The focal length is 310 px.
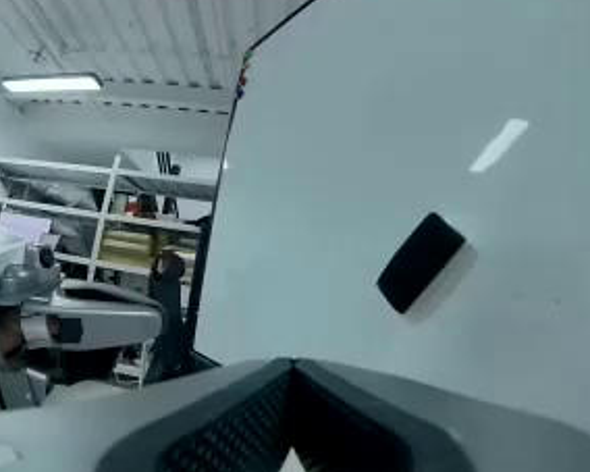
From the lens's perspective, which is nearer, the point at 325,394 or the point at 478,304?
the point at 325,394

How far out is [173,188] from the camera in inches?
124.84

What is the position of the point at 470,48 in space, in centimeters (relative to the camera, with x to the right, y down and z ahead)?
(25.2, -26.1, 36.3)

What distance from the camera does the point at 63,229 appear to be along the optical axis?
3.310 meters

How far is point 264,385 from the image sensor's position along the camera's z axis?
0.308 feet

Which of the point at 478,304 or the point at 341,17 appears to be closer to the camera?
the point at 478,304

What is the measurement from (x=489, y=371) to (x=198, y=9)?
2890 millimetres

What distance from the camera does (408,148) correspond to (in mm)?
419

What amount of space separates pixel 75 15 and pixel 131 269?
236.1cm

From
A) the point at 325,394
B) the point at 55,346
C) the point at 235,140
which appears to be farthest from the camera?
the point at 235,140

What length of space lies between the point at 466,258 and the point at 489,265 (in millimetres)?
27

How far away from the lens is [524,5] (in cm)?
30.3

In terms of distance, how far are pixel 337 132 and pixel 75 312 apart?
481 millimetres

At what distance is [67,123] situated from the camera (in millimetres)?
3357

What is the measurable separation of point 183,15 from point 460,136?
276.5 centimetres

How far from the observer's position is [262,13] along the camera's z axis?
7.107 feet

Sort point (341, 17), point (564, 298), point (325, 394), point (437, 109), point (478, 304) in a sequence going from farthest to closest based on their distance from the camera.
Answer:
point (341, 17)
point (437, 109)
point (478, 304)
point (564, 298)
point (325, 394)

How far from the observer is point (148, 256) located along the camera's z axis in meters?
2.512

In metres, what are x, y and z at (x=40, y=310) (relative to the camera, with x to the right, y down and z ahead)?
(-0.175, 0.056, 0.183)

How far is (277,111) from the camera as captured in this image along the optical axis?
711 mm

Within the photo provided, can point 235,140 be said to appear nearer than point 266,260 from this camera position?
No

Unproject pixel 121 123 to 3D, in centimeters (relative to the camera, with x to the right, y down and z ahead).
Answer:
(-216.7, -135.1, 344.8)

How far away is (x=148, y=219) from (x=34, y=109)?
9.038ft
